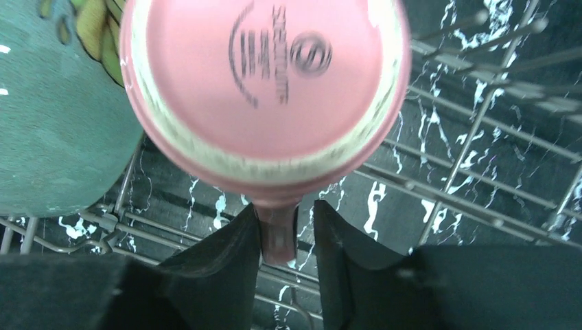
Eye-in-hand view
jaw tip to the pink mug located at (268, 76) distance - 8.1 centimetres.
